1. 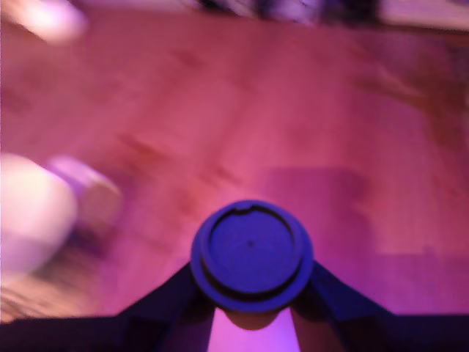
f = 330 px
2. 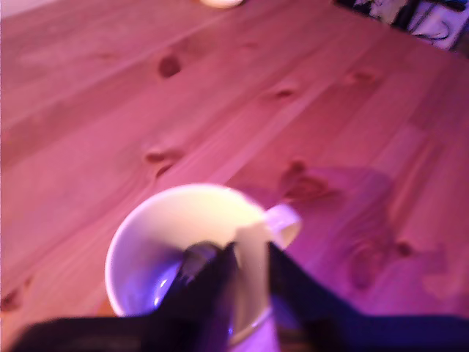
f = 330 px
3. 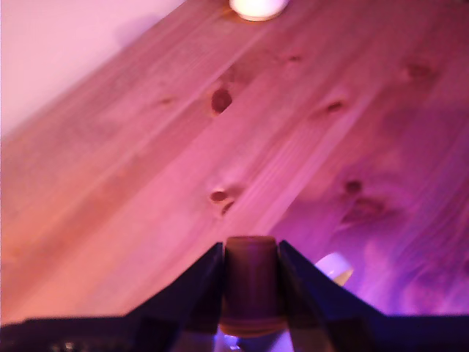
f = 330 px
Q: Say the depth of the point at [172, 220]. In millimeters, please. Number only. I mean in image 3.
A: 324
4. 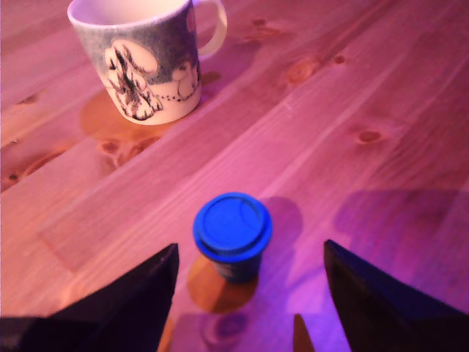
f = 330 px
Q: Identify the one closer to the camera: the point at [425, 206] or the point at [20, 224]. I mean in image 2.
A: point at [20, 224]
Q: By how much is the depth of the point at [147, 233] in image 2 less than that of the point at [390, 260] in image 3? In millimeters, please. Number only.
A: 91
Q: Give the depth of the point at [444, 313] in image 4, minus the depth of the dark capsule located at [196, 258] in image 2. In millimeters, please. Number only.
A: -128
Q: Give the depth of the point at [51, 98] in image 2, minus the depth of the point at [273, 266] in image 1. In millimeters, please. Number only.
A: 242
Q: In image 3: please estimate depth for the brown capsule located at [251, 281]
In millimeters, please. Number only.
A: 112
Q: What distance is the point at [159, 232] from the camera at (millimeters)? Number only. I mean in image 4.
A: 197
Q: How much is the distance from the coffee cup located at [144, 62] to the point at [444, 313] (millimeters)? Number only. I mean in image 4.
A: 207
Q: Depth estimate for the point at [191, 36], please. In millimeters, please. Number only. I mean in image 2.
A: 427
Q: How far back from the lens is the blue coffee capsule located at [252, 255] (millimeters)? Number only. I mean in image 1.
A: 88
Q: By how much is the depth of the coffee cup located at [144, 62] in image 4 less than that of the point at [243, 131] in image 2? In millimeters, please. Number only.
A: 110
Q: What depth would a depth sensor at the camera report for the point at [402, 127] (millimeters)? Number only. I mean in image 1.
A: 344
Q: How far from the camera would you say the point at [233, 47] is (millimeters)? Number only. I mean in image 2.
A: 421
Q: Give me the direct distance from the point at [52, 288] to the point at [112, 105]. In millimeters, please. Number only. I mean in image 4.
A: 160
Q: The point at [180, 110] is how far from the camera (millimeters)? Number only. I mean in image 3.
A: 413
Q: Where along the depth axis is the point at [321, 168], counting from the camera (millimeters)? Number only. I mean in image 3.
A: 329
